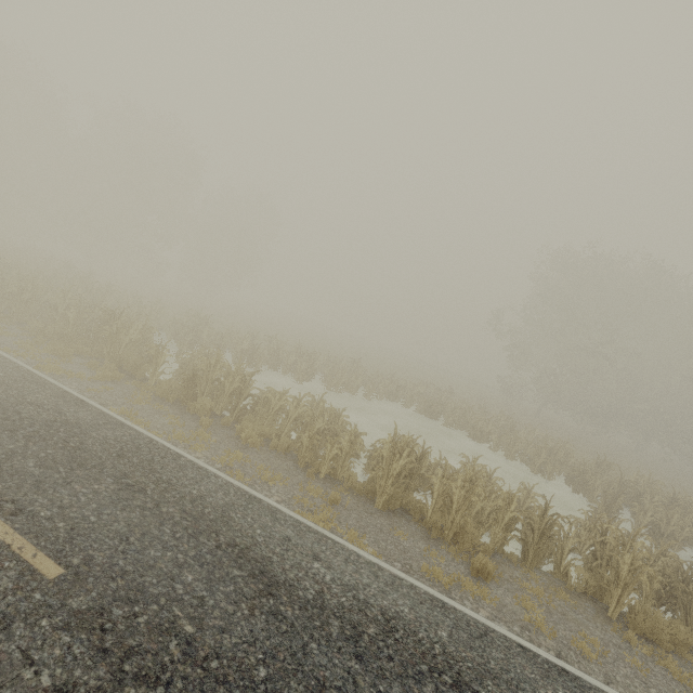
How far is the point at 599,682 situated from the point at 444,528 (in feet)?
11.3

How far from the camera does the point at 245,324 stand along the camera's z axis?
107ft

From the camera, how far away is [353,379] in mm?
21250

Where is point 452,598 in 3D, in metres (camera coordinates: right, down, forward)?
(2.03, 4.84, 6.66)

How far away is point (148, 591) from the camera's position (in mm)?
4562

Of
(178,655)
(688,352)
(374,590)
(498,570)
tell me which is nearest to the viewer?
(178,655)

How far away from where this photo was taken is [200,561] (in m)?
5.30

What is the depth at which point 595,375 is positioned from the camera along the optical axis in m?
31.0

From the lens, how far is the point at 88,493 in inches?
233

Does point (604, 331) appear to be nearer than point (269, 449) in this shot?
No

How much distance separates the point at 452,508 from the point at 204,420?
7.21 metres

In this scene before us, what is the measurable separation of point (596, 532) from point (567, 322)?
2655cm

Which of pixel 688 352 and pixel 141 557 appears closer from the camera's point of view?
pixel 141 557

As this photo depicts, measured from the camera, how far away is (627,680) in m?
6.12

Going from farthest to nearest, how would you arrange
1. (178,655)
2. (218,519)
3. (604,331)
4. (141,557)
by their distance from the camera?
(604,331)
(218,519)
(141,557)
(178,655)

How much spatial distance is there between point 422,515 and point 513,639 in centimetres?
359

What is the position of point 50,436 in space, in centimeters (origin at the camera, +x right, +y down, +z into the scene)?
(-606, 185, 709)

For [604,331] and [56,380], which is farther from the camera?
[604,331]
